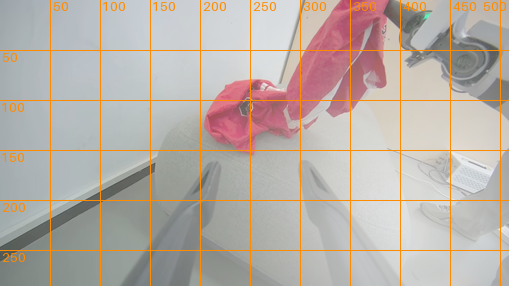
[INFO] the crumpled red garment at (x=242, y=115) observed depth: 0.421m
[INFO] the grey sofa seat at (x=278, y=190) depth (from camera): 0.354m
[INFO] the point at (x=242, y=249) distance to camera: 0.416m
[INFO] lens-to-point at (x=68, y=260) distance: 0.432m
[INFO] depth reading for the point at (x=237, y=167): 0.374m
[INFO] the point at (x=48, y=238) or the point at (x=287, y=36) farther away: The point at (x=287, y=36)
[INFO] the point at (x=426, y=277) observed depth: 0.619m
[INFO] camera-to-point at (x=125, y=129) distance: 0.571m
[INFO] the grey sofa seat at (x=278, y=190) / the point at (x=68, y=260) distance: 0.523m
